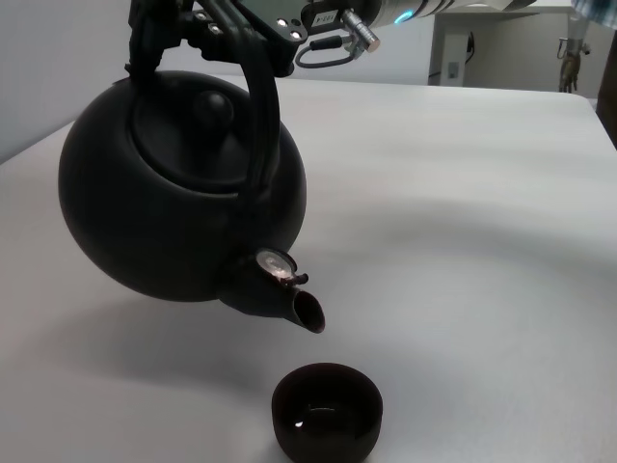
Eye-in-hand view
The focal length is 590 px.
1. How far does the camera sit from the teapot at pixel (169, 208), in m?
0.267
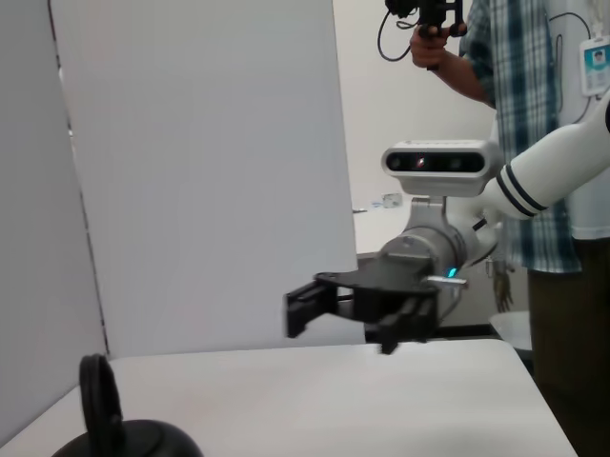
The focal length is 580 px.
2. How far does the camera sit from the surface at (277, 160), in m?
0.848
